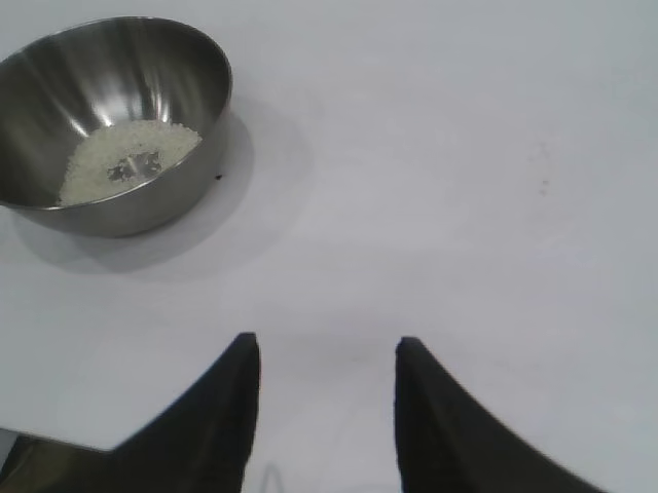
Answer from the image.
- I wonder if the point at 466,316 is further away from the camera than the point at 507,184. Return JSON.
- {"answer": false}
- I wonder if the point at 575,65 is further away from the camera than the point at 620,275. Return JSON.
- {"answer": true}
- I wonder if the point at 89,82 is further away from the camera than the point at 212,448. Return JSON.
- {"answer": true}
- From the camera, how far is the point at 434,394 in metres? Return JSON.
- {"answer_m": 0.094}
